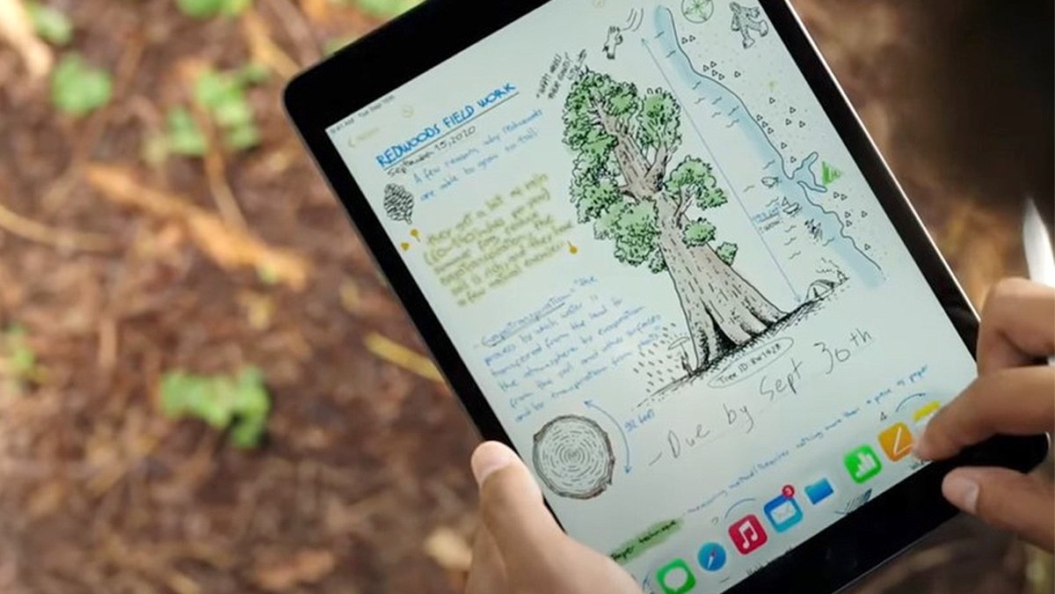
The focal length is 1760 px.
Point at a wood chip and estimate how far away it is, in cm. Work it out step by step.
Pixel: (200, 227)
Endpoints: (86, 168), (306, 280)
Span in the image = sqrt((306 - 86)^2 + (280 - 168)^2) = 247 px
Actual span ≈ 16.0 cm
Depth = focal length * actual span / span in the image = 1760 * 16.0 / 247 = 114.0 cm
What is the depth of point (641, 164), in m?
0.84
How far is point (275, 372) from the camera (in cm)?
112.5
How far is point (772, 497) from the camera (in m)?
0.84
